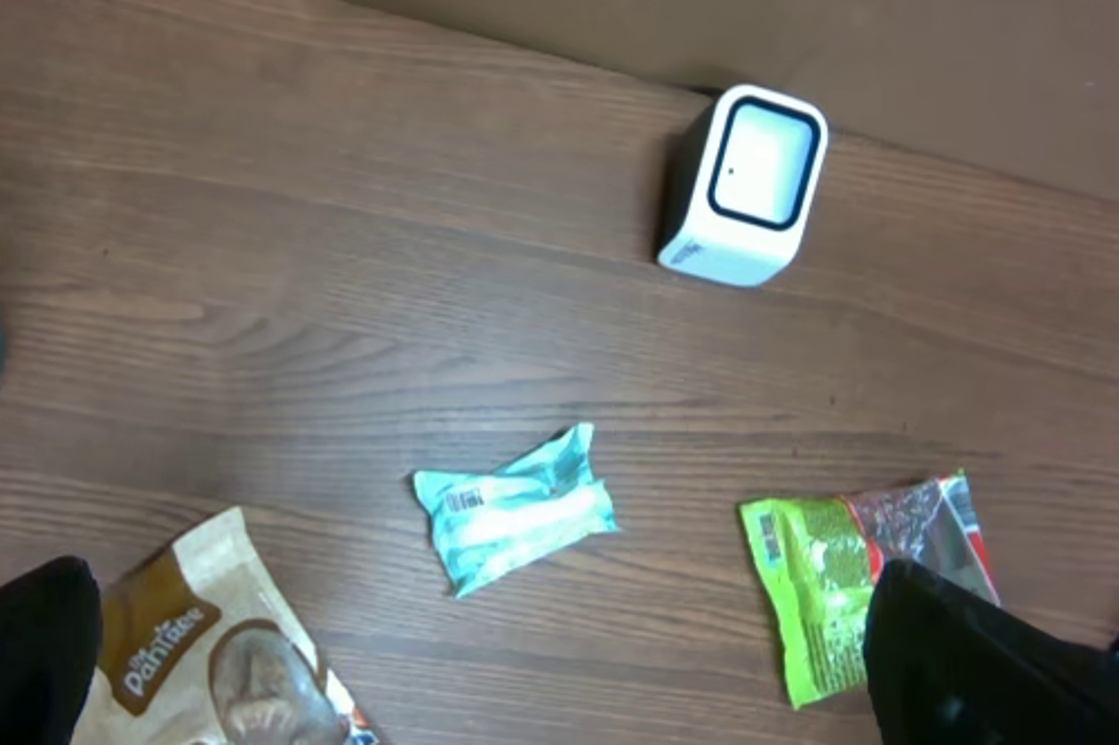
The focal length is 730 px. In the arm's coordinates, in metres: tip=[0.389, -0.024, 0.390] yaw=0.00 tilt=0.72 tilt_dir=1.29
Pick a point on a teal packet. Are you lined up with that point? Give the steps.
Teal packet: pixel (516, 512)
Spot straight below the gripper: (325, 529)
Offset right in the image ≈ 0.125 m
Offset up in the image ≈ 0.012 m
Image right, in the arm's axes = (cos(yaw), sin(yaw)) = (cos(0.00), sin(0.00)) = (1.000, 0.000)
Image up, in the arm's axes = (-sin(yaw), cos(yaw)) = (0.000, 1.000)
Move = offset right · image right + offset up · image up = 0.125 · (1.000, 0.000) + 0.012 · (0.000, 1.000) = (0.125, 0.012) m
New position = tip + move = (0.389, -0.024) + (0.125, 0.012) = (0.514, -0.012) m
Length of the move = √(0.125² + 0.012²) = 0.126 m
Lined up (within 0.02 m)? 0.126 ≥ 0.02, so no
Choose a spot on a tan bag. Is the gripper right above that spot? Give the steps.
Tan bag: pixel (211, 674)
Spot straight below the gripper: (325, 529)
Offset right in the image ≈ -0.060 m
Offset up in the image ≈ -0.079 m
Image right, in the arm's axes = (cos(yaw), sin(yaw)) = (cos(0.00), sin(0.00)) = (1.000, 0.000)
Image up, in the arm's axes = (-sin(yaw), cos(yaw)) = (0.000, 1.000)
Move = offset right · image right + offset up · image up = -0.060 · (1.000, 0.000) + (-0.079) · (0.000, 1.000) = (-0.060, -0.079) m
New position = tip + move = (0.389, -0.024) + (-0.060, -0.079) = (0.329, -0.103) m
Length of the move = √((-0.060)² + (-0.079)²) = 0.099 m
Lined up (within 0.02 m)? 0.099 ≥ 0.02, so no
